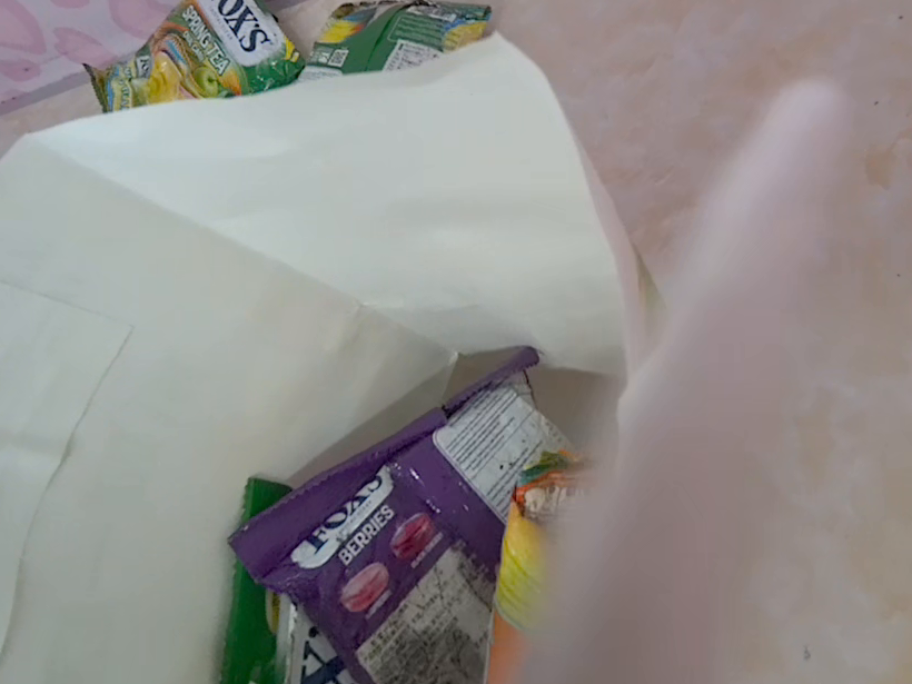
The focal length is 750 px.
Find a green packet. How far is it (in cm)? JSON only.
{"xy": [377, 35], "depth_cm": 48.5}
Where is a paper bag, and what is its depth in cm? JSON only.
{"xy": [206, 285], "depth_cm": 21.2}
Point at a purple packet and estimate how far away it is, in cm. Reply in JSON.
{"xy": [377, 545], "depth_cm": 26.6}
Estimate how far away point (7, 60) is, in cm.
65.6
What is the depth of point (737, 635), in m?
0.322
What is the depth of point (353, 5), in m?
0.517
